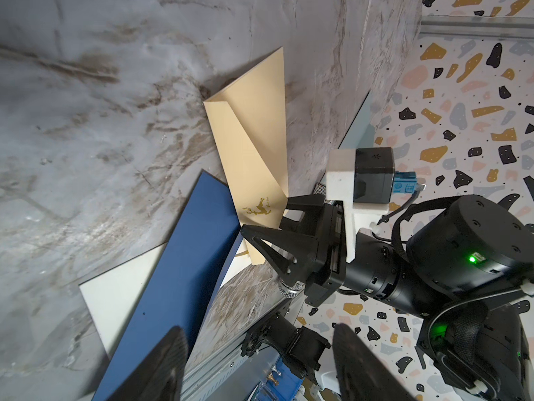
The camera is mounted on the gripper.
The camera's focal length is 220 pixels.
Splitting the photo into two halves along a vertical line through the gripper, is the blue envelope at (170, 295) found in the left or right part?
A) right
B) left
B)
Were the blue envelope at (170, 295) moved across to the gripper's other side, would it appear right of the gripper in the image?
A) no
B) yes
B)
